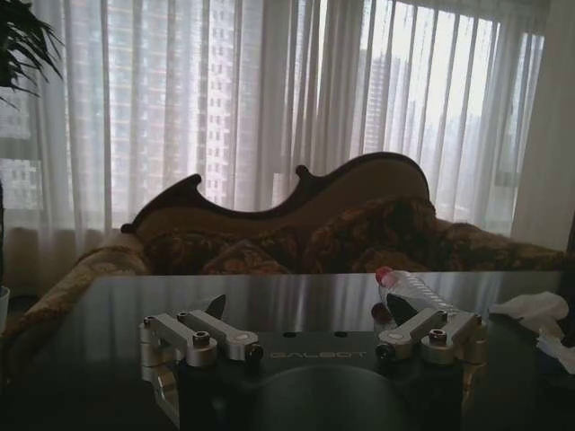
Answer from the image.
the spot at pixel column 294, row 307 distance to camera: 0.49 m
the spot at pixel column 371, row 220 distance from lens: 1.74 m
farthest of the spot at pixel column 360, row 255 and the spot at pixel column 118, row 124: the spot at pixel column 118, row 124
